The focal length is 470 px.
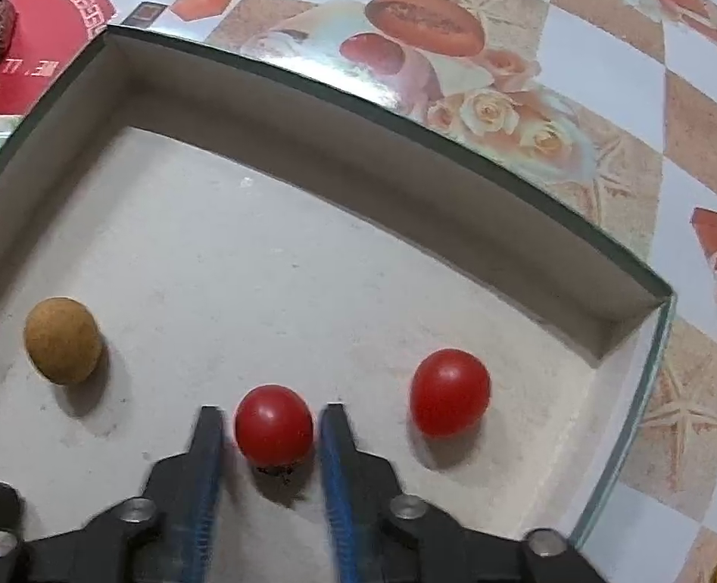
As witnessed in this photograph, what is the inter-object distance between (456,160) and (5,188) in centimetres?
14.9

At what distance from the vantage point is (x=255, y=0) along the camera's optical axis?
17.9cm

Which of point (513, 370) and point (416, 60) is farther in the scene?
point (416, 60)

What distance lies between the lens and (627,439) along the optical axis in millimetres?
98

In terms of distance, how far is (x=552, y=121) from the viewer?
0.530ft

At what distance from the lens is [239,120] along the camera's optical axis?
0.153 meters

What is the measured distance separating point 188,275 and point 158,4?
147 mm

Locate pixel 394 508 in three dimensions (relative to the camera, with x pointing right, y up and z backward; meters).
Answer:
(0.008, -0.040, -0.079)

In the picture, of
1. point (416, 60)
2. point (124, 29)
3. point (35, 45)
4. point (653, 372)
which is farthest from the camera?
point (35, 45)

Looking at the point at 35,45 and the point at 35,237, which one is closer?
the point at 35,237

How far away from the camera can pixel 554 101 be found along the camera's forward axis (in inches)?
6.47

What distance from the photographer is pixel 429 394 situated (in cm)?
11.5

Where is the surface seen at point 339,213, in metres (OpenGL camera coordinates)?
(-0.006, 0.025, -0.147)

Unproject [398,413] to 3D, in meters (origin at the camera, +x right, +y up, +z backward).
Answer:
(0.012, -0.034, -0.130)

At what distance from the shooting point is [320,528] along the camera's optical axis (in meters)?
0.120

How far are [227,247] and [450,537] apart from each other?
107 millimetres

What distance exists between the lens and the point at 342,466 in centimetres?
9.3

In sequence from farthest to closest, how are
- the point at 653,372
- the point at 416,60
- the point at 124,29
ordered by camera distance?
the point at 416,60
the point at 124,29
the point at 653,372

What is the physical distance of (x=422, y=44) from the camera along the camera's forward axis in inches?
6.71

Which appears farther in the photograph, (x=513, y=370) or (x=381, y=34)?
(x=381, y=34)

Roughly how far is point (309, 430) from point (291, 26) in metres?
0.159

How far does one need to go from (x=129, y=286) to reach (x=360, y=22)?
14.1cm

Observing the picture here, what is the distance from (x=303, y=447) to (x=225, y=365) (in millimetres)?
37
